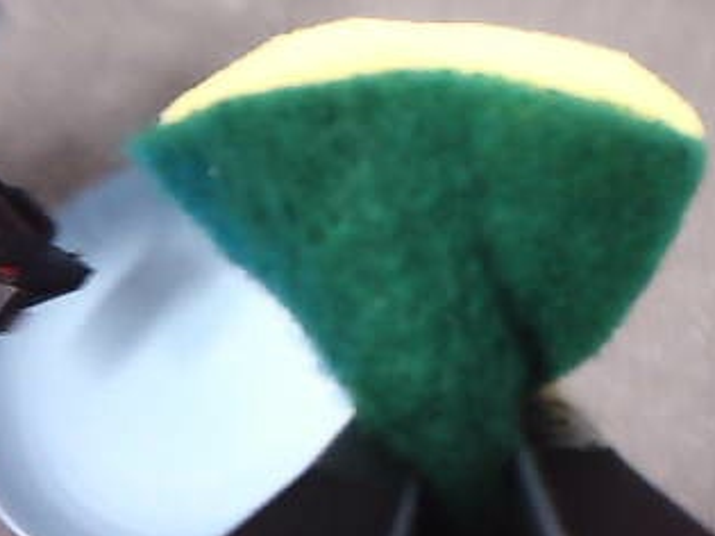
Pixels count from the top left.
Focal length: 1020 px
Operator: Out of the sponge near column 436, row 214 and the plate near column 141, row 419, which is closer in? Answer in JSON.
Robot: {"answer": "sponge"}
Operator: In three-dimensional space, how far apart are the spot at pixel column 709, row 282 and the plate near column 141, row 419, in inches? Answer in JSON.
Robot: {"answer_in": 10.0}
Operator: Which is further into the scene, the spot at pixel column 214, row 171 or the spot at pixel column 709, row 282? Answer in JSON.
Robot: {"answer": "spot at pixel column 709, row 282"}
